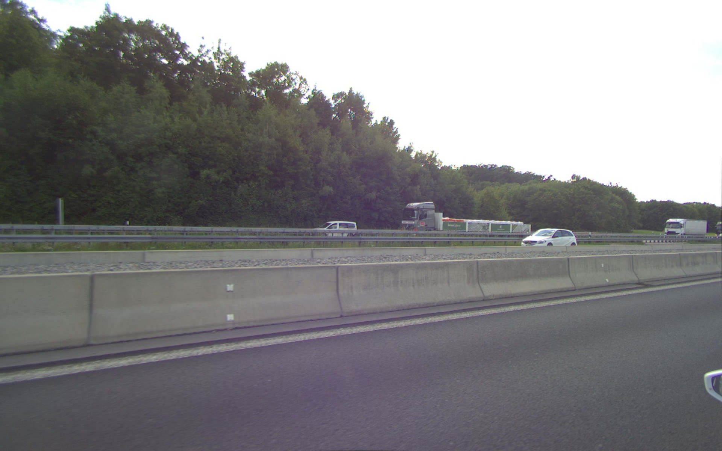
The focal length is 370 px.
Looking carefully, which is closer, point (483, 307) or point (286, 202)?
point (483, 307)

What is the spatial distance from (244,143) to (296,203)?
315 inches

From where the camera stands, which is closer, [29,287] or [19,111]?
[29,287]

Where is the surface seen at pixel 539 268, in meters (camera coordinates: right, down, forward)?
(4.51, 0.98, 9.52)

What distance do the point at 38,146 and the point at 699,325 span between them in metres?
39.4

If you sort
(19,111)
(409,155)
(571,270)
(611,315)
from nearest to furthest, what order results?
(611,315)
(571,270)
(19,111)
(409,155)

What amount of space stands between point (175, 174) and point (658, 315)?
3643 cm

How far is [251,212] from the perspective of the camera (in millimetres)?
38728

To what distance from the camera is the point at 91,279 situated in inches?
188

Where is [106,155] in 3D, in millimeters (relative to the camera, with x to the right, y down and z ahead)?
(-22198, -6021, 31900)

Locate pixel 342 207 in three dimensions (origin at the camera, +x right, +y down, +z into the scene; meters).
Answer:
(-2.56, -2.30, 43.37)

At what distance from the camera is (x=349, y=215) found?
148 feet

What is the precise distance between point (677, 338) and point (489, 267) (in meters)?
3.69

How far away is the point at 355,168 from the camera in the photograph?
4702cm

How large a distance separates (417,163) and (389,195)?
22.1ft

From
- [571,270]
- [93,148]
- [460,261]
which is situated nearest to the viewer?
[460,261]

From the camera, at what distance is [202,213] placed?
3614cm

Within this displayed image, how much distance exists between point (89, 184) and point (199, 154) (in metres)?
9.43

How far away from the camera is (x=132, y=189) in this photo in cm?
3346

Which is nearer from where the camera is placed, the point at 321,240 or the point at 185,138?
the point at 321,240

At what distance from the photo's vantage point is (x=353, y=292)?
6.63 meters

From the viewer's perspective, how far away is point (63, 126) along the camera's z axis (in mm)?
29988

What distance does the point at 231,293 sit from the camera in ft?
18.4
